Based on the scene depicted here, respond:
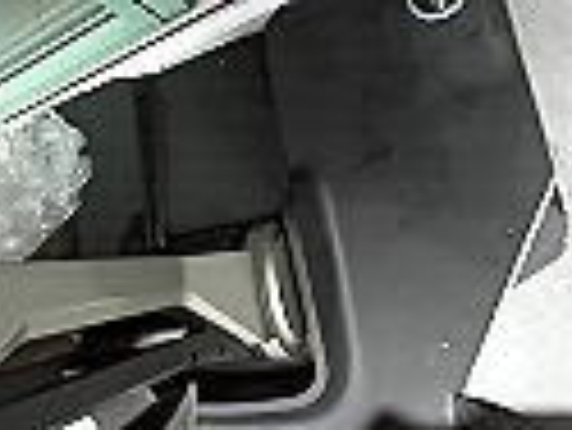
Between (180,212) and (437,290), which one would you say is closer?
(437,290)

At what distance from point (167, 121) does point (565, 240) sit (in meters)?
0.44

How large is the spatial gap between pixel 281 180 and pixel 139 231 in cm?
18.1

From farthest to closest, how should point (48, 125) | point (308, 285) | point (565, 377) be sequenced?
1. point (565, 377)
2. point (308, 285)
3. point (48, 125)

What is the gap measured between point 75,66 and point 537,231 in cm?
86.6

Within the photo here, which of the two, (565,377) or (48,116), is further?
(565,377)

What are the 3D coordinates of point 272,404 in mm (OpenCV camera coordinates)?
(-13, 182, 394)

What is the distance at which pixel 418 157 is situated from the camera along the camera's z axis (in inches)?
15.34

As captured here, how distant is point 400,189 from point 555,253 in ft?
0.53

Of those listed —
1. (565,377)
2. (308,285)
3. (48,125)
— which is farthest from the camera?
(565,377)

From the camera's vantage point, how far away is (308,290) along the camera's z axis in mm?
391

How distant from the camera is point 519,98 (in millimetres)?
366

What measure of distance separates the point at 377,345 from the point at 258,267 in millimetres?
139

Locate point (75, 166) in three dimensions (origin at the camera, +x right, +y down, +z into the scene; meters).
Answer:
(-0.172, -0.039, 0.331)

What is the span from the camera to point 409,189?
0.39 metres

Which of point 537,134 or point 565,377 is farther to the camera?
point 565,377

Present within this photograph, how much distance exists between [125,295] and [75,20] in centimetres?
76.0

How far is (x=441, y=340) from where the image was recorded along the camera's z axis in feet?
1.23

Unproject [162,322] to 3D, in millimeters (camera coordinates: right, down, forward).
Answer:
(-94, 82, 309)

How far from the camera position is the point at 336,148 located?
1.346 ft

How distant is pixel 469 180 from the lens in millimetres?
377

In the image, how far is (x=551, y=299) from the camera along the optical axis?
1.959 feet

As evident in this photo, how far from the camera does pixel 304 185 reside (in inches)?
16.40
